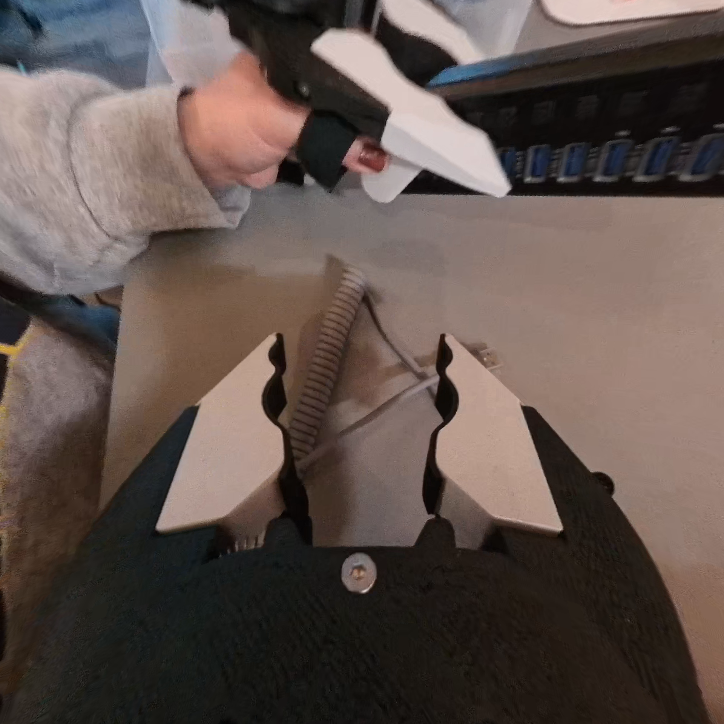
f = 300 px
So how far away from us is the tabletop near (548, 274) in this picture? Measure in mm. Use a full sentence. The depth of the tabletop near (548, 274) is 203 mm.
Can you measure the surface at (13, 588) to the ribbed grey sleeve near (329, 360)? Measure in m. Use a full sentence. The distance from the surface at (13, 588) to the ribbed grey sleeve near (329, 360) is 0.223 m.
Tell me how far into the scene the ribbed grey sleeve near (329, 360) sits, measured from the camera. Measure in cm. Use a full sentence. The ribbed grey sleeve near (329, 360) is at a depth of 18.7 cm.
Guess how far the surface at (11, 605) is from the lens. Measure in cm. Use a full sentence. The estimated depth of the surface at (11, 605) from the camera is 17.2 cm.
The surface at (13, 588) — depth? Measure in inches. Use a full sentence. The surface at (13, 588) lies at roughly 6.9 in from the camera.
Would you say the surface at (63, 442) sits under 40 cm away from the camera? yes
